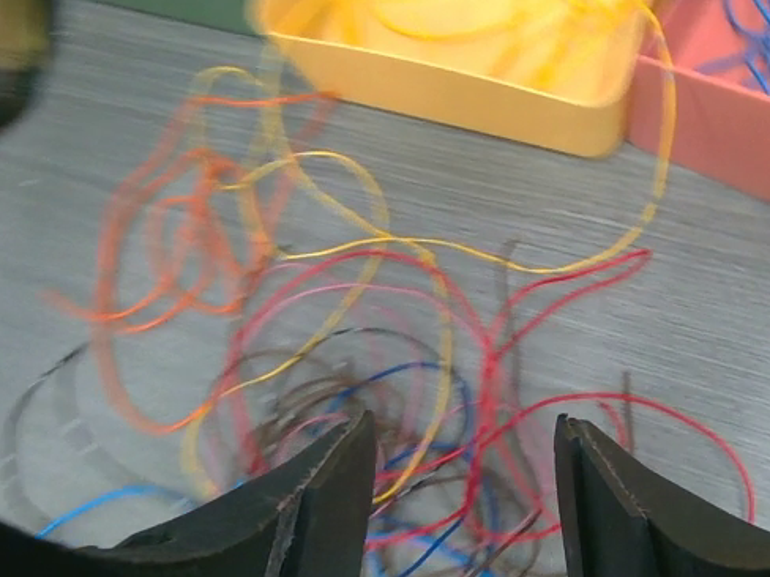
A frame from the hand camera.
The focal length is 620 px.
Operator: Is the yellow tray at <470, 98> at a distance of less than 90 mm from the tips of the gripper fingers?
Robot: no
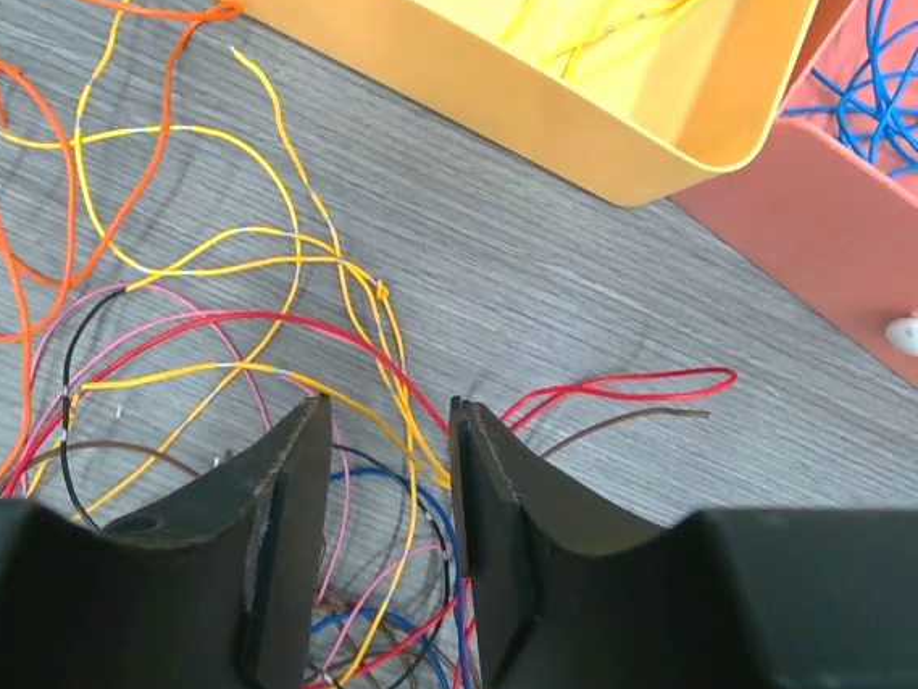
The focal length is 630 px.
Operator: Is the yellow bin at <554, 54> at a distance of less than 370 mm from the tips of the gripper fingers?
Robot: yes
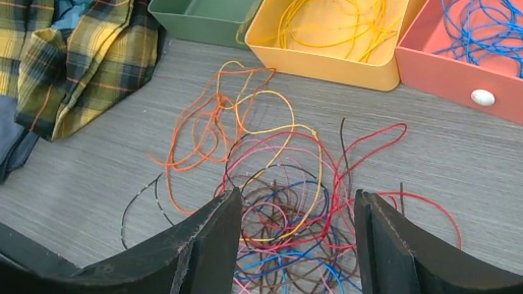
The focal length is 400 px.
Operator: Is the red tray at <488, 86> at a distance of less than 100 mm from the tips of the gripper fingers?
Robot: no
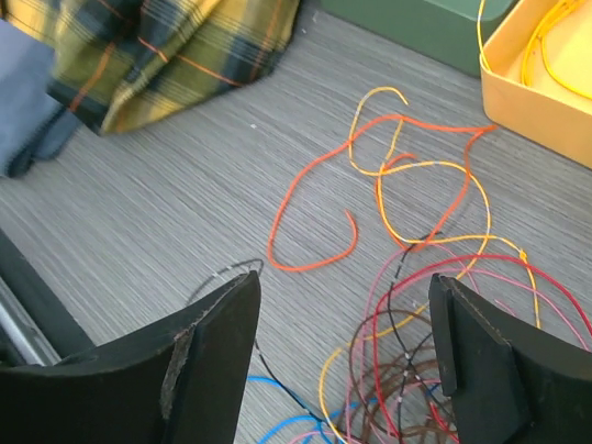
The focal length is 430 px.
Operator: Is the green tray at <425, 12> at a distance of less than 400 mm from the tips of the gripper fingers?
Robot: yes
